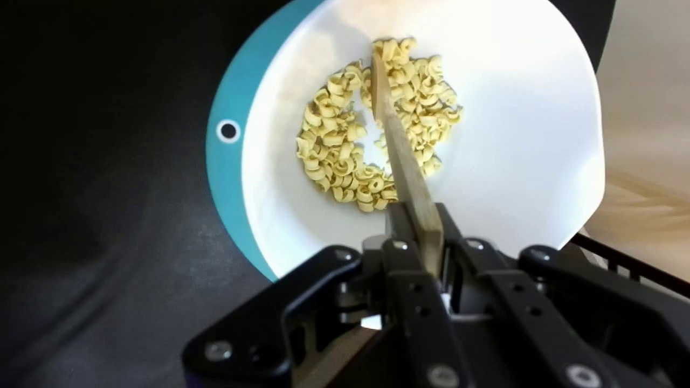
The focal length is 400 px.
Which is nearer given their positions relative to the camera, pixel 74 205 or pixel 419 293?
pixel 419 293

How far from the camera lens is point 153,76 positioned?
0.389 m

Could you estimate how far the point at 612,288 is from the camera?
0.104m

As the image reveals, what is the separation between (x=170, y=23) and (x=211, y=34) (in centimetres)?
3.8

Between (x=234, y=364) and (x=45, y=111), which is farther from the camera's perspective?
(x=45, y=111)

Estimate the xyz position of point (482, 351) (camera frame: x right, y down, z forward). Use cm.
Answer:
(3.0, 3.5, 8.8)

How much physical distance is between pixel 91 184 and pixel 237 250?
0.162 meters

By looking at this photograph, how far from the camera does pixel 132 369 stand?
464 millimetres

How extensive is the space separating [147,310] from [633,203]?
4.166ft

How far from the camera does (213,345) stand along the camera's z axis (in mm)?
86

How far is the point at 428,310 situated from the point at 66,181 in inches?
16.81

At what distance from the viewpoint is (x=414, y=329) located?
0.276ft

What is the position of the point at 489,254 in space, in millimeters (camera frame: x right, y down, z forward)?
(45, 19, 125)

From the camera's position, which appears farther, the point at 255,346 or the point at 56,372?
the point at 56,372

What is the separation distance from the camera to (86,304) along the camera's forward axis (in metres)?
0.430

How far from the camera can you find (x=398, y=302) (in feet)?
0.308

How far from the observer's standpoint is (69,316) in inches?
16.86
